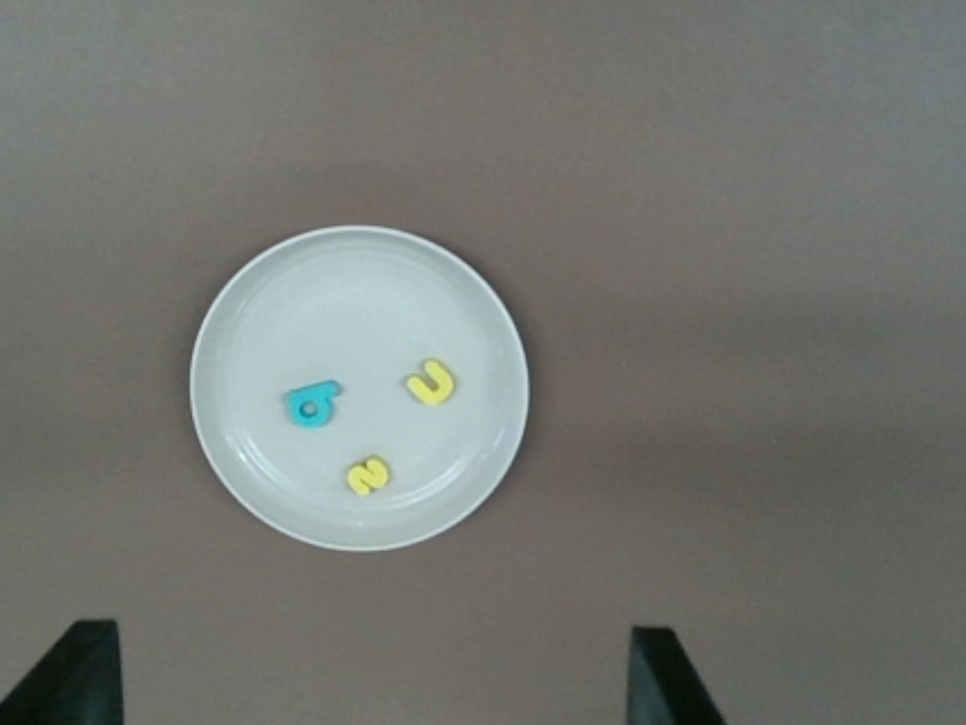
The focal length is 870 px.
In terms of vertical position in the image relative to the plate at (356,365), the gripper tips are further down.
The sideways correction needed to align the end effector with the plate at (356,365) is 3.6cm left.
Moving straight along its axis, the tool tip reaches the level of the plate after 36.6cm.
